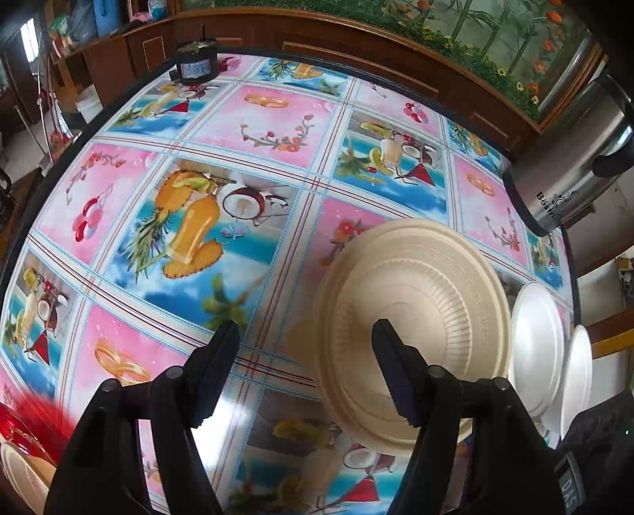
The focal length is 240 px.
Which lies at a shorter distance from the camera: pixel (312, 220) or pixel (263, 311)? Pixel (263, 311)
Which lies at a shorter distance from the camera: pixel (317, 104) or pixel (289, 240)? Pixel (289, 240)
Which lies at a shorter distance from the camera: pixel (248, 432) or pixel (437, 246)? Pixel (248, 432)
